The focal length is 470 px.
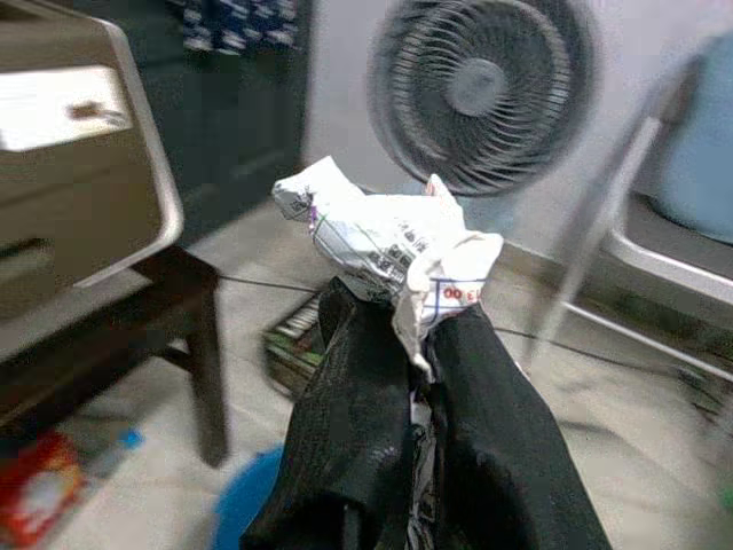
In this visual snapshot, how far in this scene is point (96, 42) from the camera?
0.36 metres

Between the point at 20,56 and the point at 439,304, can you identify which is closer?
the point at 439,304

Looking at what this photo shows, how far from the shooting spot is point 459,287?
0.218 ft

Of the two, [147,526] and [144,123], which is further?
[147,526]

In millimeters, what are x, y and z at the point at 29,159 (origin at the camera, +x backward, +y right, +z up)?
(-333, -244, 82)

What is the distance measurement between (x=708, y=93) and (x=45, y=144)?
1.14m

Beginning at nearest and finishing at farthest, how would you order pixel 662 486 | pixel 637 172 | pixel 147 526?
pixel 147 526, pixel 662 486, pixel 637 172

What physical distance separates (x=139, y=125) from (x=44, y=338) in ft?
0.73

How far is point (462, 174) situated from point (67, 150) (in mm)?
415

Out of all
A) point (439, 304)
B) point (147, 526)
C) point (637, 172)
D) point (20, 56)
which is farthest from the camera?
point (637, 172)

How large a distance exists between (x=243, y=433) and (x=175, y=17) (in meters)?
0.84

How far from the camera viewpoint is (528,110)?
53.5 centimetres

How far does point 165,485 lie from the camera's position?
0.79 metres

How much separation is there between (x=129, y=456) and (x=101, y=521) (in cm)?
10.9

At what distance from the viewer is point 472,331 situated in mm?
68

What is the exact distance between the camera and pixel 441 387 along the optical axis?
0.06m

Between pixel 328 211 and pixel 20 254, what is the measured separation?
36.6 centimetres

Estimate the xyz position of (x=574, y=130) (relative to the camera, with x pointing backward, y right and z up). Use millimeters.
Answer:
(-528, 238, 164)

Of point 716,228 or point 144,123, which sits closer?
point 144,123

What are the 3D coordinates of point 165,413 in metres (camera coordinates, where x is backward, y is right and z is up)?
(-0.880, -0.384, -0.265)

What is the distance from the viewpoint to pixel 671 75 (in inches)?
41.81

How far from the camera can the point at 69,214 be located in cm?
36.4

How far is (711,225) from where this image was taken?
37.35 inches
